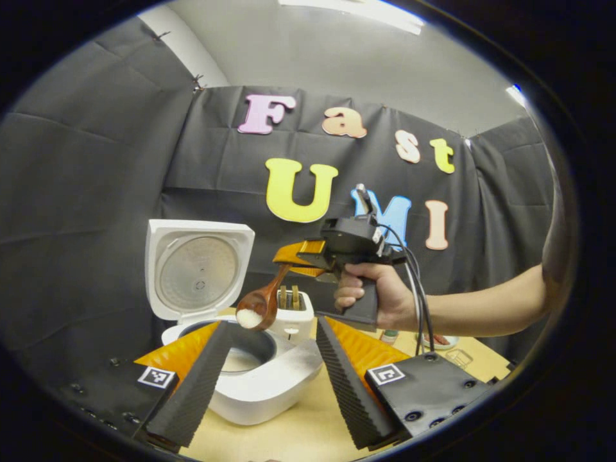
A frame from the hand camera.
**Measure how far the spot at (110, 203) and the toaster located at (292, 314) are from each other. I need it in cm. Just the number.**
83.0

**Measure how far the spot at (318, 131) and the spot at (171, 300) are from each other. I need it in cm. Just the number.**
111.7

**Measure how far the spot at (374, 176) and the spot at (330, 128) are from each other. I need it in cm. Just the number.**
39.5

**Measure how far the spot at (400, 153) and the spot at (289, 223) are from each other. I need it in cm. Just the number.**
83.4

**How far away does the toaster located at (292, 314) sit from the point where this was shot? I need it in cm. Just the number.**
56.9

**Report the depth value at the spot at (400, 153). I need it in cm. Just the number.**
108.5

**Let me know the depth of the spot at (374, 176). I need it in cm. Just the number.**
106.1

**Tell me the distance from the viewpoint to the spot at (330, 128). I need it in cm. Just the number.**
104.3

